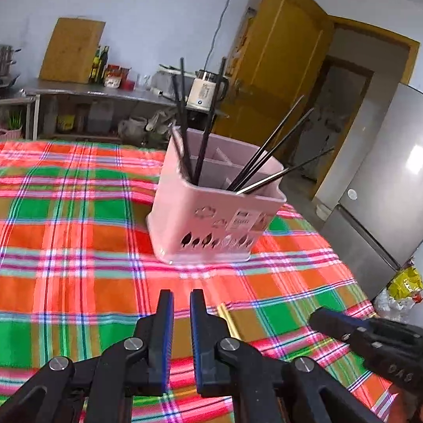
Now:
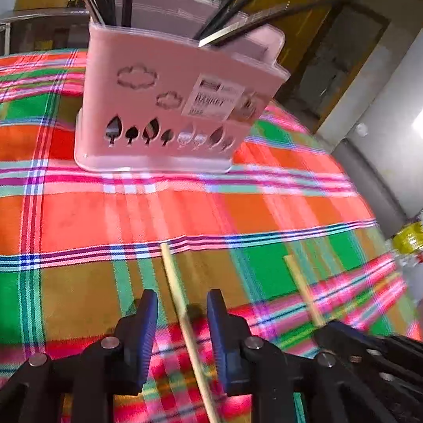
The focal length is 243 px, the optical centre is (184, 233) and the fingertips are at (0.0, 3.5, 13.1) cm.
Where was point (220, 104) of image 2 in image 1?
[247, 223]
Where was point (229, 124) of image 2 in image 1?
[250, 233]
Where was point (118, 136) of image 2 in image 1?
[187, 243]
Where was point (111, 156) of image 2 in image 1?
[181, 254]
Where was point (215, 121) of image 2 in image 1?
[243, 232]
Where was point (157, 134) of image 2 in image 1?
[210, 241]
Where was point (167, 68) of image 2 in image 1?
[222, 207]
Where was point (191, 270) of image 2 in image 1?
[236, 321]
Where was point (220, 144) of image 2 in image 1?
[245, 244]
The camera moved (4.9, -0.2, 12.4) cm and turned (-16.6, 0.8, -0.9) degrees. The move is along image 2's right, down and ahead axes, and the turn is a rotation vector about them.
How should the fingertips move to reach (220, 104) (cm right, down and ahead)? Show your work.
Match in image 1: (247, 223)
Lens distortion: too large to triangulate
Depth by eye ≈ 15.9 cm
Right of the camera ≈ 2.7 cm
Down from the camera ≈ -9.5 cm
From the fingertips = (right, down, depth) − fingertips = (2.7, -9.5, 15.9) − (0.0, 3.5, 13.1) = (2.7, -13.0, 2.8) cm
Between the fingers? no
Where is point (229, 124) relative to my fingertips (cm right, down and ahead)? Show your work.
Match in image 1: (250, 233)
Lens distortion: too large to triangulate
Depth by eye ≈ 18.0 cm
Right of the camera ≈ 3.7 cm
Down from the camera ≈ -8.8 cm
From the fingertips = (right, down, depth) − fingertips = (3.7, -8.8, 18.0) − (0.0, 3.5, 13.1) = (3.7, -12.3, 4.9) cm
Between the fingers? no
